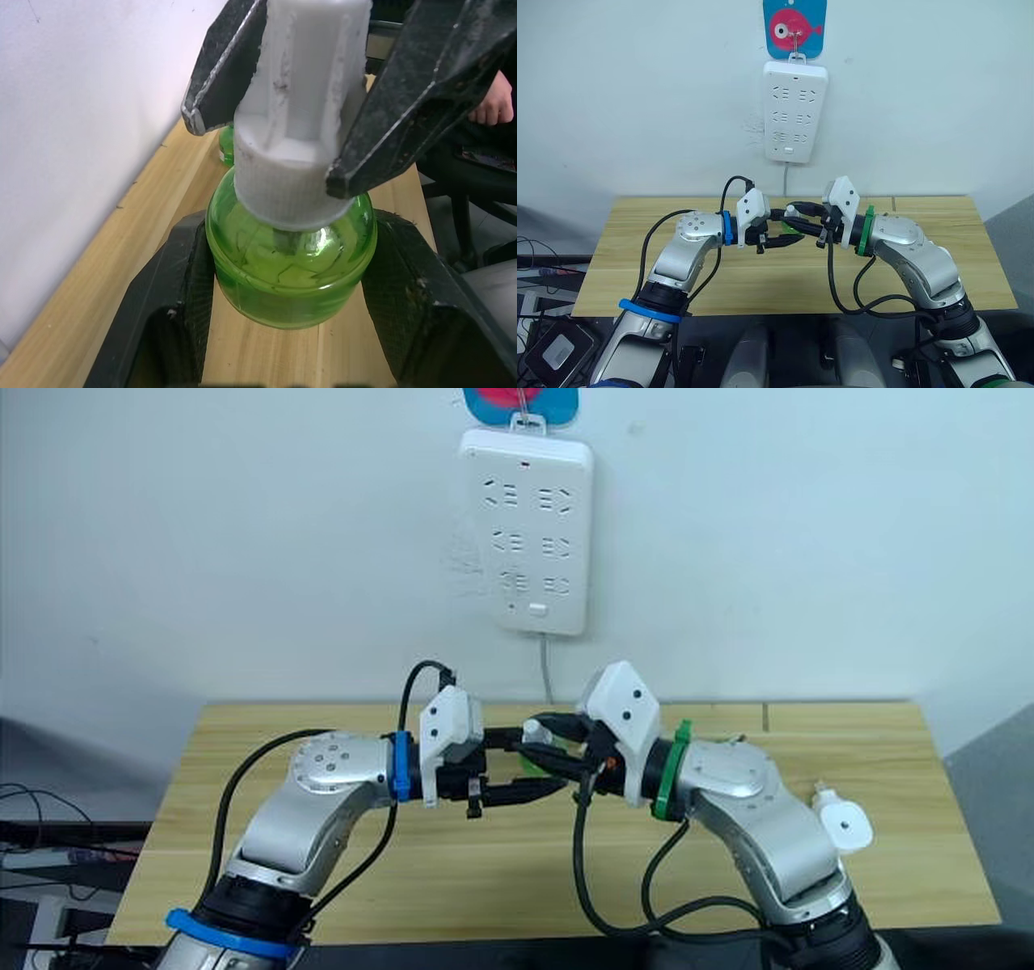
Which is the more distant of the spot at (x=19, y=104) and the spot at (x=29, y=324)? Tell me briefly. My answer is the spot at (x=29, y=324).
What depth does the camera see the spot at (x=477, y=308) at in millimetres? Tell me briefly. It's about 56mm away.
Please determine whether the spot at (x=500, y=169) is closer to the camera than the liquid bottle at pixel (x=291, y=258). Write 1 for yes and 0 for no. 0
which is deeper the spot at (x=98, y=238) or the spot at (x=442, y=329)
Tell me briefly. The spot at (x=98, y=238), I'd say.
